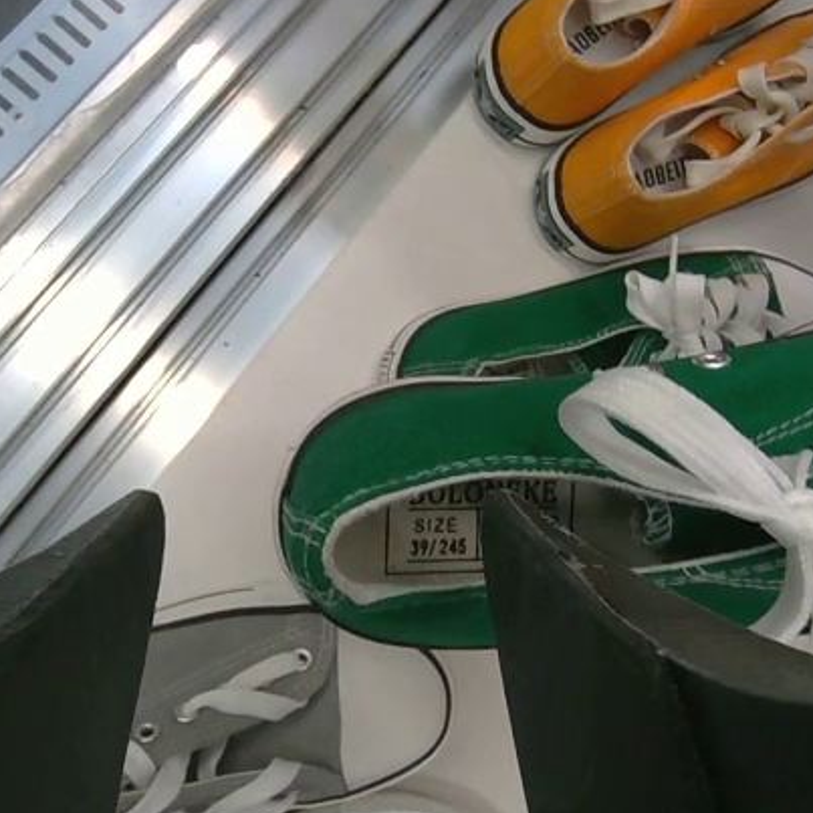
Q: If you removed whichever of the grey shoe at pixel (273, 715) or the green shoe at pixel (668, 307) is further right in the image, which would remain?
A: the grey shoe
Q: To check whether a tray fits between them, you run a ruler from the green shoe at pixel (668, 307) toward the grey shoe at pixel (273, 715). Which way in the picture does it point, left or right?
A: left
